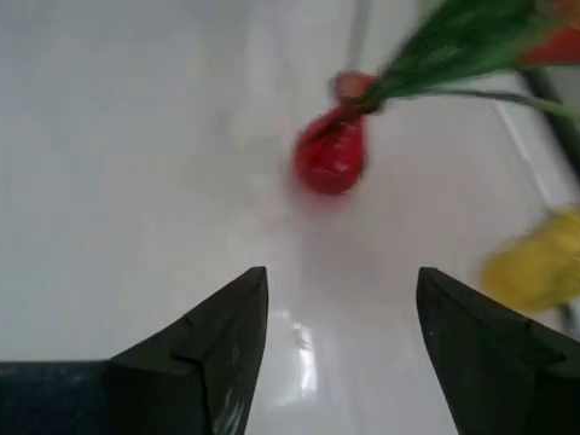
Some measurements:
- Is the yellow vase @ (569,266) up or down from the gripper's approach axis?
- Down.
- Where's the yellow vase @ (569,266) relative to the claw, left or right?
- Right.
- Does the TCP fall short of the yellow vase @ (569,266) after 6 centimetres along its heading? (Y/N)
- Y
